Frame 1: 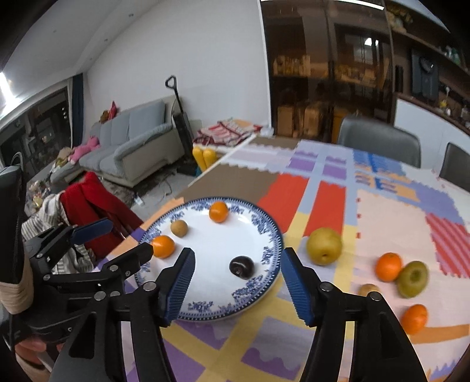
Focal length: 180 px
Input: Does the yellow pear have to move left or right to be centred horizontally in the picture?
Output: Left.
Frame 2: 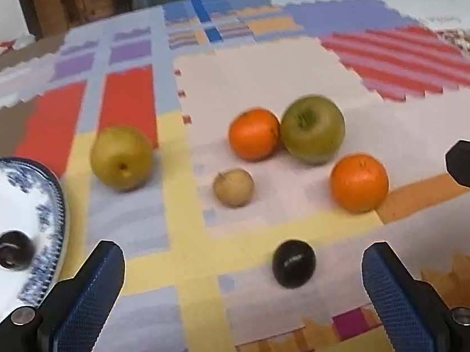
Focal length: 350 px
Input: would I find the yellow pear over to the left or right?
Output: Left.
